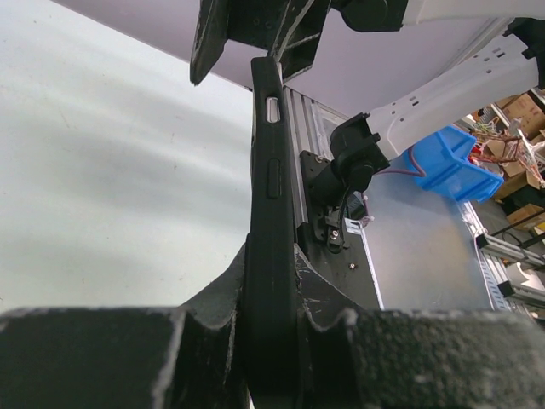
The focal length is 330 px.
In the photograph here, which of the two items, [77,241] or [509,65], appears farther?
[509,65]

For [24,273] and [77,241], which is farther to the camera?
[77,241]

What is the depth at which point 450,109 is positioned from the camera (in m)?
0.415

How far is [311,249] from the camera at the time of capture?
1.588ft

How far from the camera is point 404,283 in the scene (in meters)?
0.557

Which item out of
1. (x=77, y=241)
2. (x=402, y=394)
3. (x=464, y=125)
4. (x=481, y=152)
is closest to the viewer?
(x=402, y=394)

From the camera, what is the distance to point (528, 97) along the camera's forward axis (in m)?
4.018

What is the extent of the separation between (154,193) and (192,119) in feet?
0.566

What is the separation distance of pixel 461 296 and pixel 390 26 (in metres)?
0.512

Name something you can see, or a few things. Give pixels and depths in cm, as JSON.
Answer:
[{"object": "blue bin", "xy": [447, 162], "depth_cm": 73.9}, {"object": "black base plate", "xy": [344, 273], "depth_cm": 48.9}]

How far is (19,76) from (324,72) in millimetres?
555

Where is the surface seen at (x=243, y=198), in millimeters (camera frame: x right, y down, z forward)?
(-46, -13, 483)

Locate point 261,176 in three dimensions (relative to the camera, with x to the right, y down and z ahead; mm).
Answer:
(-4, -9, 98)

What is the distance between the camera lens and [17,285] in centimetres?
27.9

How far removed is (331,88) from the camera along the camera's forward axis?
2.516 ft

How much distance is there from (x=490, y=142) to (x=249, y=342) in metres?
4.803

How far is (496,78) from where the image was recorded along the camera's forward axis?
380mm

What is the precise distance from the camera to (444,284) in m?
0.615
